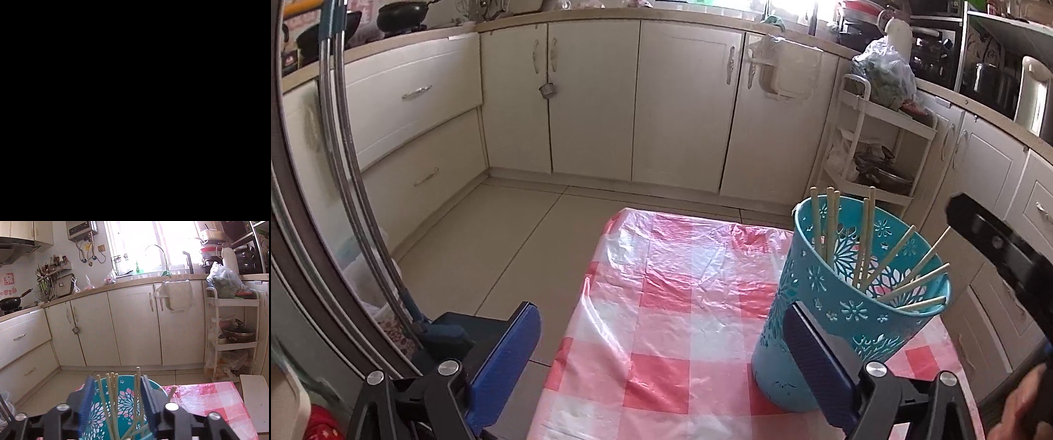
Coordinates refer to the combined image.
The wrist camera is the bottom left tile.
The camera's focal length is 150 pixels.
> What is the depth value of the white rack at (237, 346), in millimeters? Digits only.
765
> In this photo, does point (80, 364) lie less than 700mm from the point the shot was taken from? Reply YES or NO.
NO
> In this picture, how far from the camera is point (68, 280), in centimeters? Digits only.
161
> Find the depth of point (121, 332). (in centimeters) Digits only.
119
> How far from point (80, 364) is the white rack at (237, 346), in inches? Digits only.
55
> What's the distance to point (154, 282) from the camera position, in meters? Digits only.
1.02
